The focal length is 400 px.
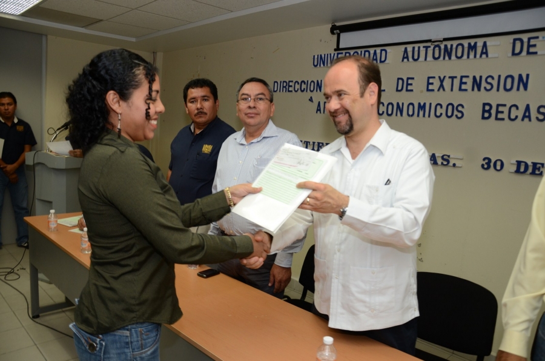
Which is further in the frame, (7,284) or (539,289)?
(7,284)

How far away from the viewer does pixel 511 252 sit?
116 inches

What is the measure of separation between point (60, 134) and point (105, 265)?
213 inches

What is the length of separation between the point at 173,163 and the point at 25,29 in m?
3.81

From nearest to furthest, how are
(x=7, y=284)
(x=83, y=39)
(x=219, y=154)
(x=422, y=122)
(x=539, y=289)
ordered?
1. (x=539, y=289)
2. (x=219, y=154)
3. (x=422, y=122)
4. (x=7, y=284)
5. (x=83, y=39)

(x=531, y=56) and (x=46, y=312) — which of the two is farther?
(x=46, y=312)

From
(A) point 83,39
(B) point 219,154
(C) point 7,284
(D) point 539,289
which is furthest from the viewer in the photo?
(A) point 83,39

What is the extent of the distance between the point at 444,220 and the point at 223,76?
3.42m

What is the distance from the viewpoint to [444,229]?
3293 mm

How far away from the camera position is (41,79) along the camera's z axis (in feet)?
19.0

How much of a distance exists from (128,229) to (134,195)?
12 cm

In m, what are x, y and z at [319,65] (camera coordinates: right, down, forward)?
(0.48, -1.18, 4.12)

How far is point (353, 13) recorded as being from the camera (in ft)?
11.9

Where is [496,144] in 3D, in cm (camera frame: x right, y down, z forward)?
(166, -27, 296)

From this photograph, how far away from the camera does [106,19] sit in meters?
4.69

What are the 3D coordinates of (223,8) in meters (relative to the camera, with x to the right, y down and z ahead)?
(-0.48, -1.66, 3.87)

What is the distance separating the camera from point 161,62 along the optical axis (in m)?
6.63

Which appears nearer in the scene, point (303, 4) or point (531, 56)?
point (531, 56)

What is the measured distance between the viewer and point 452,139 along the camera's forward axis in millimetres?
3191

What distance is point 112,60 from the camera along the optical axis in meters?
1.20

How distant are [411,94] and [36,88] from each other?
5.16 meters

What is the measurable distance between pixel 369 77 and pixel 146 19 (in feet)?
12.0

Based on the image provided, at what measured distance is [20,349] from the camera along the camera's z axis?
121 inches
